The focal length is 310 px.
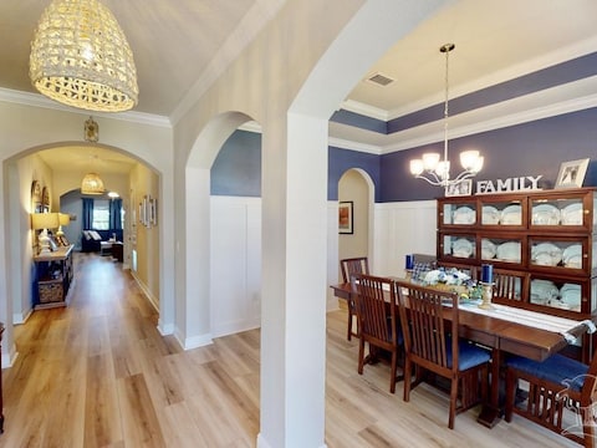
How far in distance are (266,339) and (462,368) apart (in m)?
1.45

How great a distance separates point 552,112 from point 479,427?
3.20 m

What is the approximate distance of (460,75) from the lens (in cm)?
320

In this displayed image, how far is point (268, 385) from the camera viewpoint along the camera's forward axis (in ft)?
6.19

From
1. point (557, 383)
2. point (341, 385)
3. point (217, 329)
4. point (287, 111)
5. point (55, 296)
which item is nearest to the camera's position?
point (287, 111)

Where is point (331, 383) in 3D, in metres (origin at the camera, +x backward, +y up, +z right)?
(-2.83, -1.46, 0.29)

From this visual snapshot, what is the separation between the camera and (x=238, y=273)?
3.98 meters

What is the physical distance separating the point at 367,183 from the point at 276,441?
4.14 m

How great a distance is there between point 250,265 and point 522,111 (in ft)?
11.9

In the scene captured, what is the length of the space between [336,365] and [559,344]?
1836 millimetres

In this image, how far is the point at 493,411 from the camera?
7.75ft

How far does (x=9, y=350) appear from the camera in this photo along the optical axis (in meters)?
2.90

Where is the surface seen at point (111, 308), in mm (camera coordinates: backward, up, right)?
(-4881, -1389, -3111)

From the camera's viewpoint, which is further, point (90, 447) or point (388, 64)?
point (388, 64)

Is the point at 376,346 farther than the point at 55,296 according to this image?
No

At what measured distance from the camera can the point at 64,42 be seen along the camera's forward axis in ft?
3.96

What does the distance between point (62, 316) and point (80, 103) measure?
13.8 ft

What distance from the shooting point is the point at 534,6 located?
2202mm

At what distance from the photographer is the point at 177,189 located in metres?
3.67

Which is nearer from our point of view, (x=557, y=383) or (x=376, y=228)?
(x=557, y=383)

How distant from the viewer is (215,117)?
8.48ft

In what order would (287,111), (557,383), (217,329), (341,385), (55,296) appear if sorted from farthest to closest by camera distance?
(55,296) > (217,329) > (341,385) > (557,383) > (287,111)

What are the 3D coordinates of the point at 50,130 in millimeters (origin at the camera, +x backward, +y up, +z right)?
(-3077, 995, -2633)
